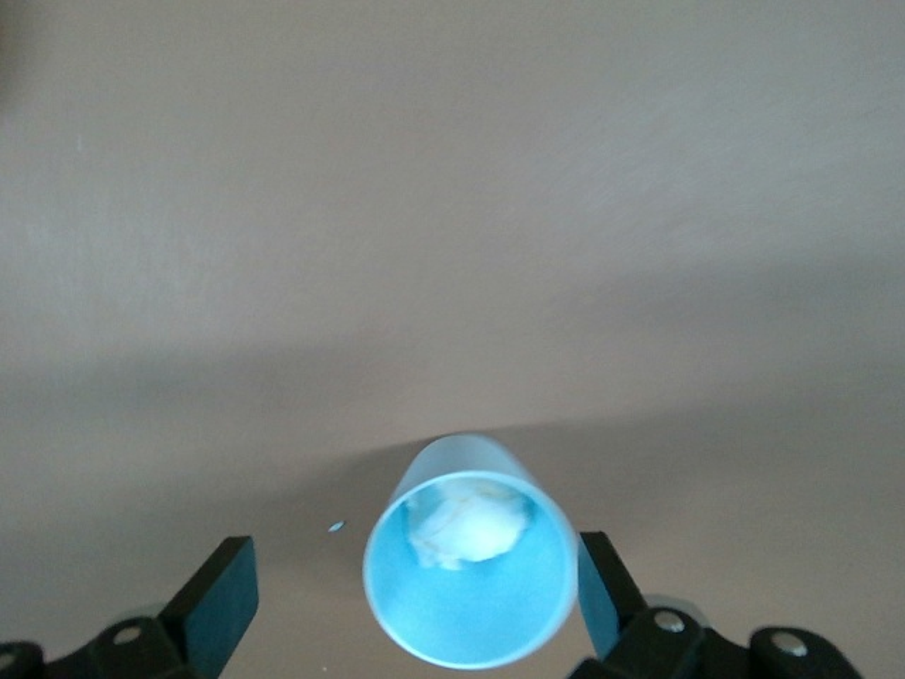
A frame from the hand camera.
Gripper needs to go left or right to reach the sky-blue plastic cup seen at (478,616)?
right
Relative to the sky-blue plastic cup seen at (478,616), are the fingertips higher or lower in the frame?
higher
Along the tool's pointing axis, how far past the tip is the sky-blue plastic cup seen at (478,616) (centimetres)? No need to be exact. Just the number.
7
